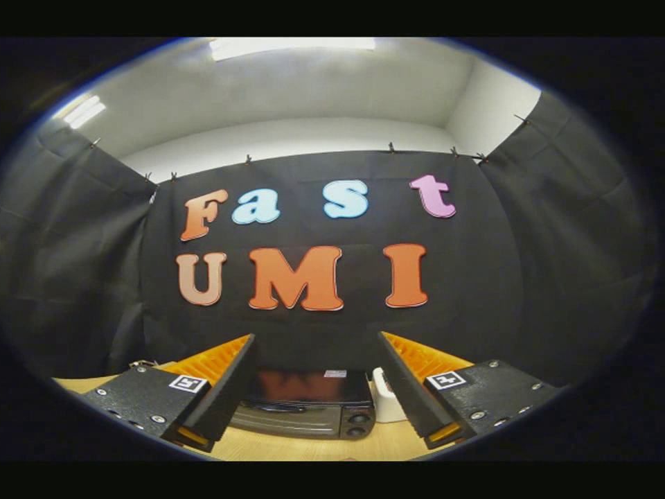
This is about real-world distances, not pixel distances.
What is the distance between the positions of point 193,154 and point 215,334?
6.373 feet

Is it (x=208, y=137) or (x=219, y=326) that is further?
(x=208, y=137)

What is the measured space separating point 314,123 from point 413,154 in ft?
4.483

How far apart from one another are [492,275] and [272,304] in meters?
0.919

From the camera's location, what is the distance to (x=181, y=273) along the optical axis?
0.909 metres

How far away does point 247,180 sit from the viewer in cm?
101.1

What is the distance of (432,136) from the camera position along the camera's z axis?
191.0 cm

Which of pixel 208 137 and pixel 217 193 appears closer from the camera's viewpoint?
pixel 217 193

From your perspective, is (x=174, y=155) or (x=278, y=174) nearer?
(x=278, y=174)

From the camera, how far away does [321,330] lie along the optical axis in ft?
2.629

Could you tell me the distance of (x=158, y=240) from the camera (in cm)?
95.5

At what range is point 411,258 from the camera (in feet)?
2.753

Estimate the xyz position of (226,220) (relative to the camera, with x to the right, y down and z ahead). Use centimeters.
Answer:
(-48.2, -16.0, 95.5)

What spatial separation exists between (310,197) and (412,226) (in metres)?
0.447

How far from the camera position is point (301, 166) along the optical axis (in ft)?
3.288

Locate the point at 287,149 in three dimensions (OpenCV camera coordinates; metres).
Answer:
(-0.377, -1.001, 1.764)

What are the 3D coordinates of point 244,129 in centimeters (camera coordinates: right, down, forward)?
(-83.5, -137.9, 182.5)

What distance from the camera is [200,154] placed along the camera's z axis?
5.659 ft

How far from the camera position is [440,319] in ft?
2.541

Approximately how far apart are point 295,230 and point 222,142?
1.664 meters

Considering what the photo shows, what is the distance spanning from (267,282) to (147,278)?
28.56 inches
